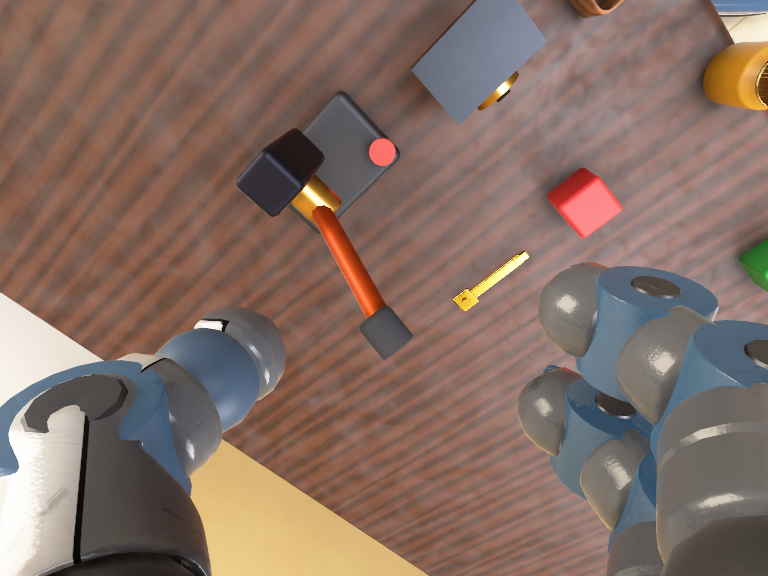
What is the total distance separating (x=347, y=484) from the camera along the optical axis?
757 mm

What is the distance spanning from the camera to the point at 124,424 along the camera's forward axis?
71 mm

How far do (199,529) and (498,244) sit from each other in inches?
20.08

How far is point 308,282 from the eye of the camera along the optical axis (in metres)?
0.575

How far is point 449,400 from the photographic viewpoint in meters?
0.659

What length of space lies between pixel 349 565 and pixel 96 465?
1.016 m

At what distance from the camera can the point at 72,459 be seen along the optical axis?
0.206 feet

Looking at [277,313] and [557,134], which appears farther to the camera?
[277,313]

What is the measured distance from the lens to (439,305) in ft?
1.913

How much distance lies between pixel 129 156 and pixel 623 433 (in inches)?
22.32

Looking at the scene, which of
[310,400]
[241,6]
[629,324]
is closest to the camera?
[629,324]

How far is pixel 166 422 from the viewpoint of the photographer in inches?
3.05

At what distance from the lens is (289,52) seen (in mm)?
451

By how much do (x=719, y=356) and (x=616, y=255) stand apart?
530 millimetres

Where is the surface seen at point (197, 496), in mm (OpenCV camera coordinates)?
(-324, 363, 769)

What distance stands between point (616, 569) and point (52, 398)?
0.100 metres

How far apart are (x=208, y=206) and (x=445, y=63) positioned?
324 mm

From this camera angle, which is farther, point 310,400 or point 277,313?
point 310,400

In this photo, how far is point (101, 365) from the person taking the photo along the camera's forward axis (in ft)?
0.275

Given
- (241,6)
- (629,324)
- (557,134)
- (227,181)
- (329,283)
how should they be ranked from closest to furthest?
1. (629,324)
2. (241,6)
3. (557,134)
4. (227,181)
5. (329,283)

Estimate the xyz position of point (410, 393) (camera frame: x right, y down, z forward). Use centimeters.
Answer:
(3.9, 15.6, 65.6)

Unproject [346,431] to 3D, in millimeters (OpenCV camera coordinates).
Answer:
(-59, 226, 698)
